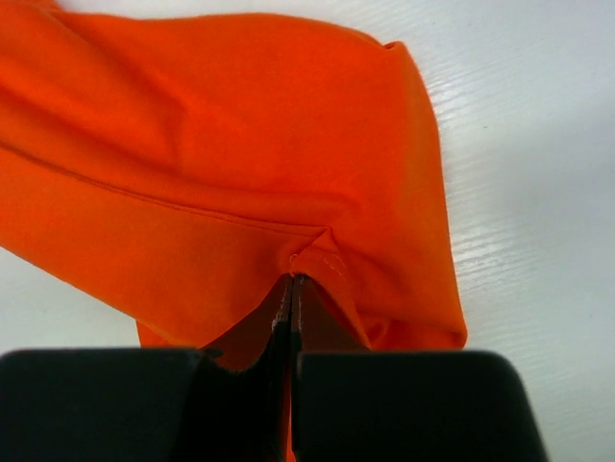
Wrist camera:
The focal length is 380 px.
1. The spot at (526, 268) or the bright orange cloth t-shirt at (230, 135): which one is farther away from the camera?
the spot at (526, 268)
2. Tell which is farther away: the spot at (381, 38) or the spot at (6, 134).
the spot at (381, 38)
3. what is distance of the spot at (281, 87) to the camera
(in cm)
16 centimeters
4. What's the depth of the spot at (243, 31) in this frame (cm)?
16 centimeters
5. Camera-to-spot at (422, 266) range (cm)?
16 centimeters
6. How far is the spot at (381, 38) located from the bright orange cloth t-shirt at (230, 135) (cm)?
9 centimeters
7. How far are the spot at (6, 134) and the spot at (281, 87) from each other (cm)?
12 centimeters
